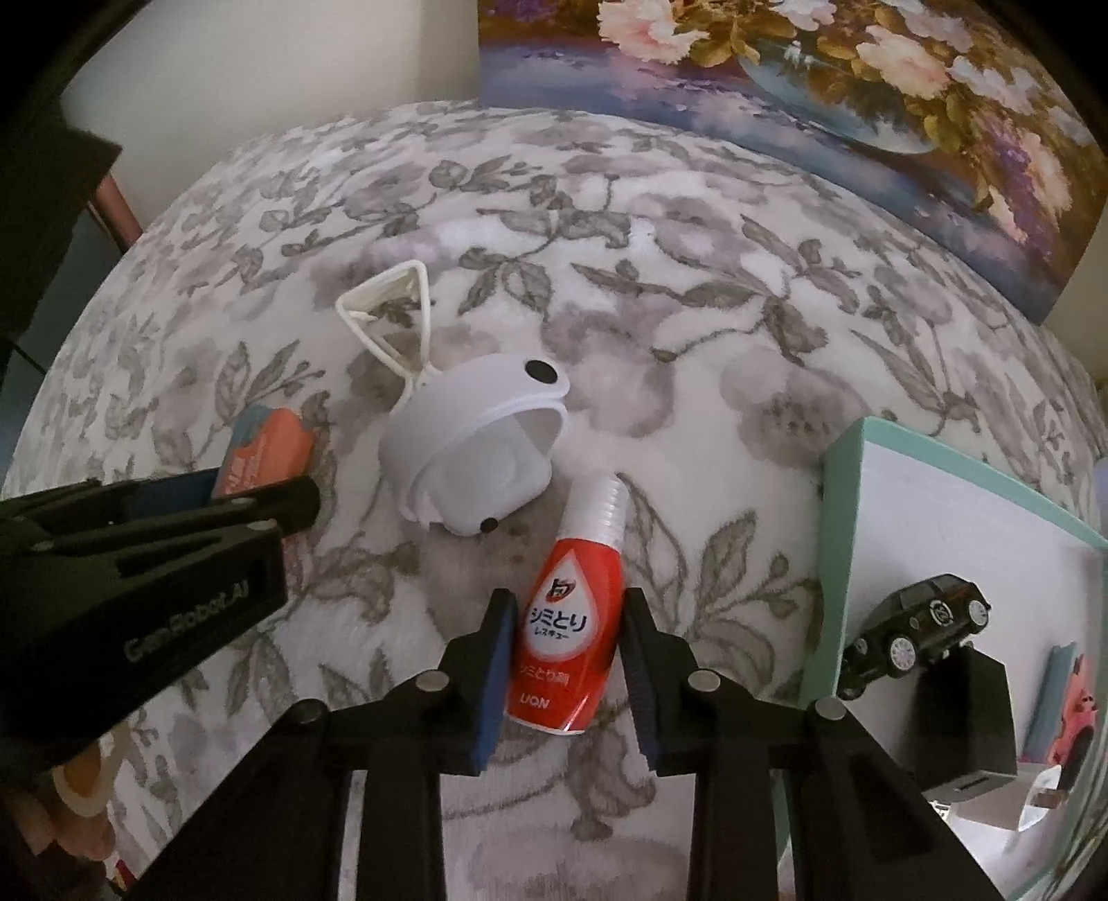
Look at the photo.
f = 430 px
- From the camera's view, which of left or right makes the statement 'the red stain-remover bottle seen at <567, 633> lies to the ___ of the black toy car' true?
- left
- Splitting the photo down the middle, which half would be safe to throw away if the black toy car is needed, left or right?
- left
